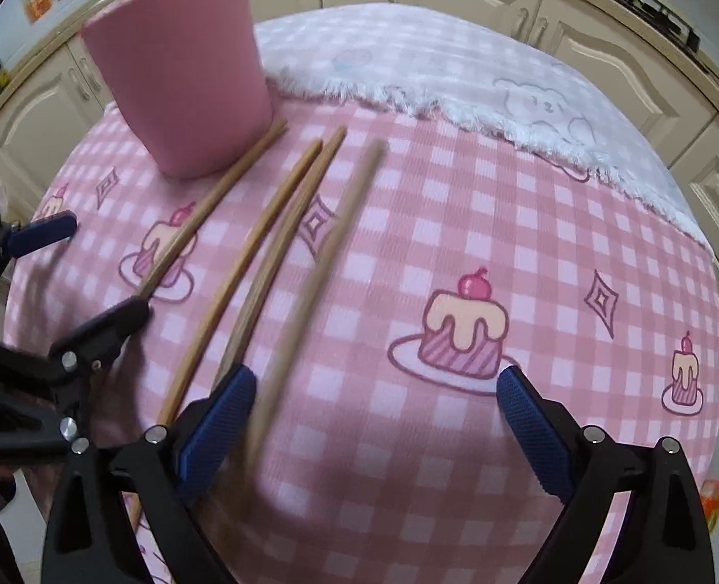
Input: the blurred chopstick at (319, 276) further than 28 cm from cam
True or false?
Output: False
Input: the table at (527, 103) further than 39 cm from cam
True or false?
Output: False
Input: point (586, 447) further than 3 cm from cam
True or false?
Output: True
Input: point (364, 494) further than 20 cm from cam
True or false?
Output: False
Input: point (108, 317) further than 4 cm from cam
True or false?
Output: True
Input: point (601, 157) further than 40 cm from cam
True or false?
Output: False
